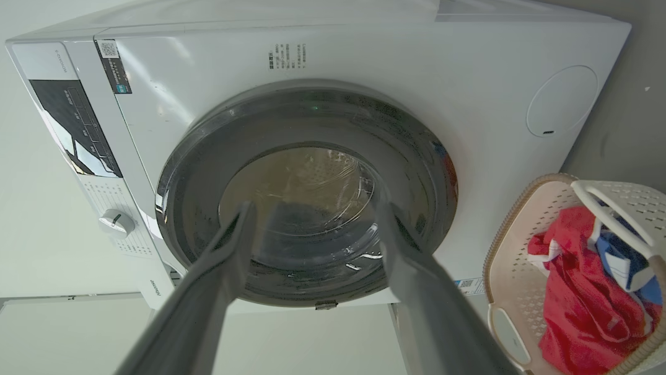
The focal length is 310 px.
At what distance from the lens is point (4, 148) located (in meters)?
0.97

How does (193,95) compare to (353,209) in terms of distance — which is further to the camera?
(353,209)

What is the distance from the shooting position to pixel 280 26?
1.175 feet

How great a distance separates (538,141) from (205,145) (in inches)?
20.12

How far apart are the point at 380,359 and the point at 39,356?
1540mm

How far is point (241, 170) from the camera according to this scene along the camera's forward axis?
0.46 m

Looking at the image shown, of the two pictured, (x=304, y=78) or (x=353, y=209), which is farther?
(x=353, y=209)

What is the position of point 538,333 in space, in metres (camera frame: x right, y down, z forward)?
(0.347, 0.248, 0.526)

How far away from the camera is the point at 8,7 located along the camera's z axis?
746mm

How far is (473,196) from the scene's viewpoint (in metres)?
0.56

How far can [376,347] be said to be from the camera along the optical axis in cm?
137.0

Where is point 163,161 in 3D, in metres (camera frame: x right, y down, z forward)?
(-0.253, -0.039, 0.439)

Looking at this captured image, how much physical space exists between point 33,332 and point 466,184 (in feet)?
6.45

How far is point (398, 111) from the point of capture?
39.2 cm

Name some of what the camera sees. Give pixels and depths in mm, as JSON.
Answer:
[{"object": "door", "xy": [305, 194], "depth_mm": 568}]

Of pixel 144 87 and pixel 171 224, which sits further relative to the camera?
pixel 171 224

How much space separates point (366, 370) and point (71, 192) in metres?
1.41

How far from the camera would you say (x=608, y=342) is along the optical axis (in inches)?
15.73
